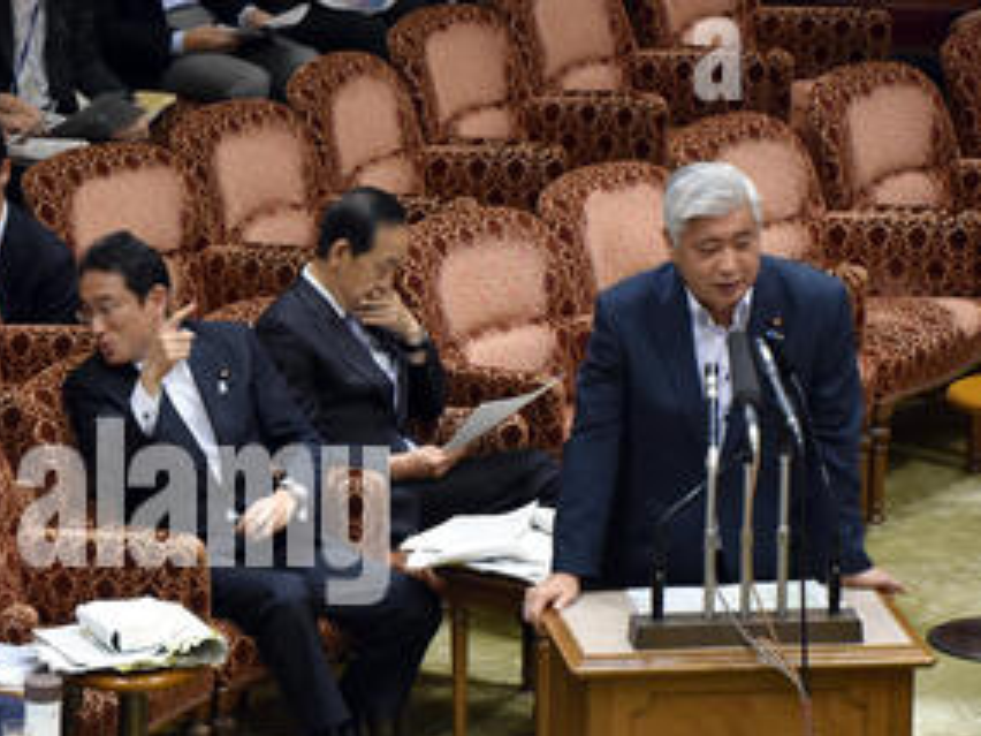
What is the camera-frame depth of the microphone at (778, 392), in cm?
775.4
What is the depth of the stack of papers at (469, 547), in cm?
1166.4
